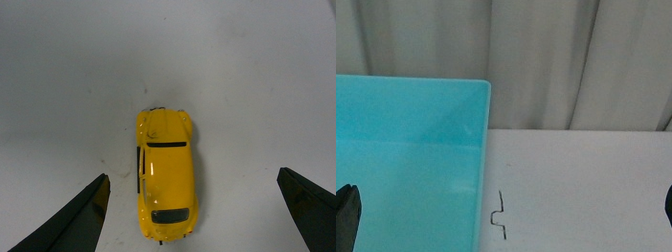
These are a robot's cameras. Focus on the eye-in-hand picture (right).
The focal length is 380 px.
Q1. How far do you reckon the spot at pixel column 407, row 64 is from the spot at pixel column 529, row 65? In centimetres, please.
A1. 16.5 cm

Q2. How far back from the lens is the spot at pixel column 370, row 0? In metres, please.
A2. 0.462 m

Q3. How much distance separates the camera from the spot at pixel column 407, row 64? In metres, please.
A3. 0.506 m

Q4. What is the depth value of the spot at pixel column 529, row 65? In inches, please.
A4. 20.3 in

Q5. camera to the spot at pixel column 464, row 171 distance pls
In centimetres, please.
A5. 49.6 cm

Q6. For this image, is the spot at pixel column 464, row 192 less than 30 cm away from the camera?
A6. Nope

